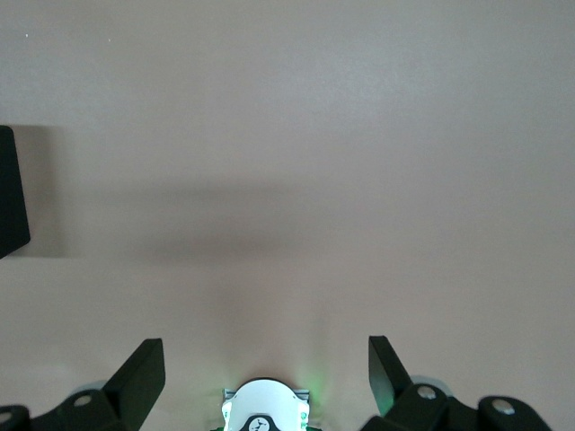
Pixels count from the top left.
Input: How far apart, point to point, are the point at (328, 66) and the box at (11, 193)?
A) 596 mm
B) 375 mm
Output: A)
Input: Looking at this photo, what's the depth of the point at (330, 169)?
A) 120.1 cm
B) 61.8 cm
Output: B)
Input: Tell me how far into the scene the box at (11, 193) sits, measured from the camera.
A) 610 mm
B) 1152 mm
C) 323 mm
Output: A)
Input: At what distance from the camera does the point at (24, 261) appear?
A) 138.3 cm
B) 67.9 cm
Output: B)
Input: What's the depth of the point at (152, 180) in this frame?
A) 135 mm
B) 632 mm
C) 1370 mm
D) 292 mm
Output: B)
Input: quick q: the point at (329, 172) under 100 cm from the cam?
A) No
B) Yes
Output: B)
